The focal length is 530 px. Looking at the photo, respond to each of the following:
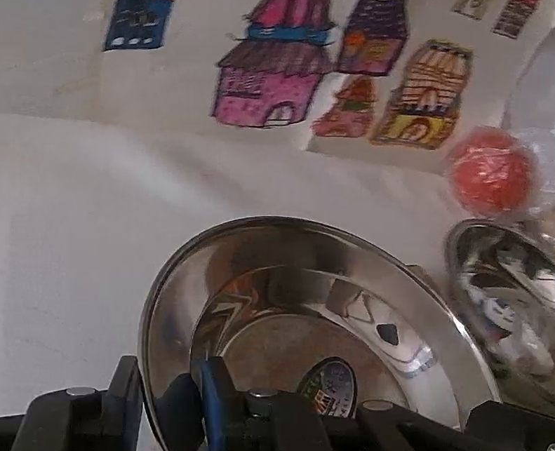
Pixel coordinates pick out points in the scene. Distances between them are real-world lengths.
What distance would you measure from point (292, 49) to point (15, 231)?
0.727 feet

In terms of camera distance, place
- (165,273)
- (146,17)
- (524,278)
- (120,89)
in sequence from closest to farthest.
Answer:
(165,273), (146,17), (120,89), (524,278)

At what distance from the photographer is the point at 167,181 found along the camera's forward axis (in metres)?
0.31

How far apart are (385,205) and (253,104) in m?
0.12

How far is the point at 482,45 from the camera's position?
0.41m

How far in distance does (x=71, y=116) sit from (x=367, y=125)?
0.23 m

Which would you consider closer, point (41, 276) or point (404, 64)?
point (41, 276)

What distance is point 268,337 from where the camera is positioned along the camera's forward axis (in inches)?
8.00

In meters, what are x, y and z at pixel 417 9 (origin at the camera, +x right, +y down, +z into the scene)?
(0.113, -0.162, 0.366)

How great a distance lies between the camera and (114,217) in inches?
10.67

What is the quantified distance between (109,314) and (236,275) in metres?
0.07

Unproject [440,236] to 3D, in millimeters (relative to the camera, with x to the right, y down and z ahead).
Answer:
(129, 7, 398)

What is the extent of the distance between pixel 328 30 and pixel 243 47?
0.204 feet

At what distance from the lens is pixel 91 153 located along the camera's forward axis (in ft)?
0.99

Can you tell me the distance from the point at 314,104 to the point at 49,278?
24.4cm

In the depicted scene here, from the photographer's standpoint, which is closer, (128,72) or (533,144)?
(128,72)

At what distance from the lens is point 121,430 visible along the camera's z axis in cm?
9.3

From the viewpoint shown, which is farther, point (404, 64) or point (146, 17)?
point (404, 64)

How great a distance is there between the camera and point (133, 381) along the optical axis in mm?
119

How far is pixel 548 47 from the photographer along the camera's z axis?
439mm

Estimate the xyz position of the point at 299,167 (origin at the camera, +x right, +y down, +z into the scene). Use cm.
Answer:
(1.7, -4.3, 38.8)

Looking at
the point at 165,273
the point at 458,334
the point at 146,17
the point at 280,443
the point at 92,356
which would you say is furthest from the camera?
the point at 146,17

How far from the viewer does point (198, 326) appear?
0.592ft
